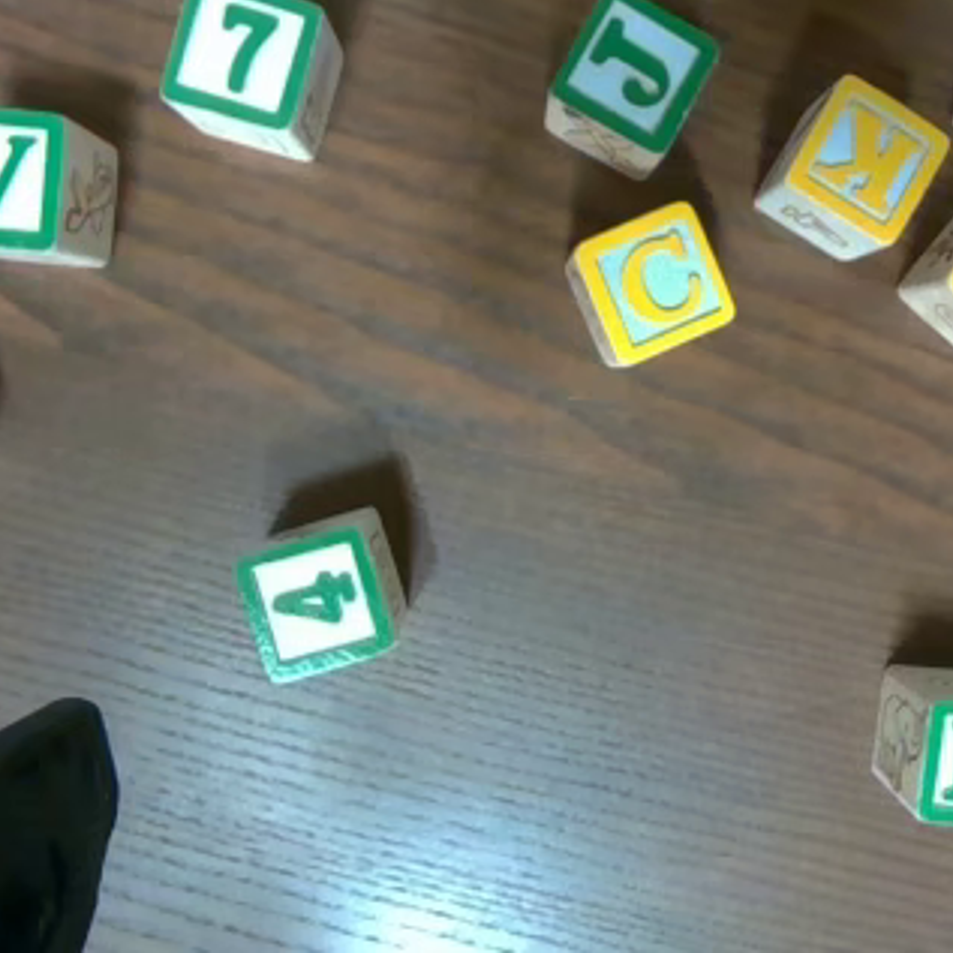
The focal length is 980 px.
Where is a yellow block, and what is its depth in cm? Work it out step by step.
Location: (644, 266)
Endpoints: (588, 311), (713, 258)
Span in pixels = √((713 - 588)² + (311 - 258)²) = 136 px
Physical span ≈ 3.1 cm
Depth = focal length × physical span / span in pixels = 980 × 3.1 / 136 = 22.3 cm
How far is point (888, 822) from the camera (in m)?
0.263
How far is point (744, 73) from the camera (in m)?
0.254
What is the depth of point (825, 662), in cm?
26.0
